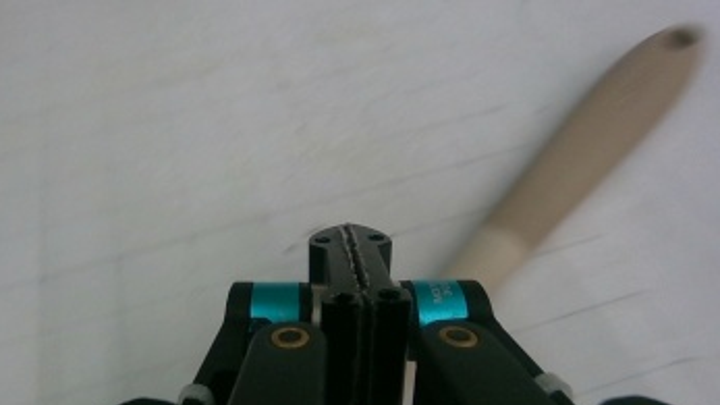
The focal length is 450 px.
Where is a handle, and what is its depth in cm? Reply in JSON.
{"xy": [635, 92], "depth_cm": 15.8}
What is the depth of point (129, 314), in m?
0.13
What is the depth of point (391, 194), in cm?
14.7
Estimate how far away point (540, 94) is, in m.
0.17
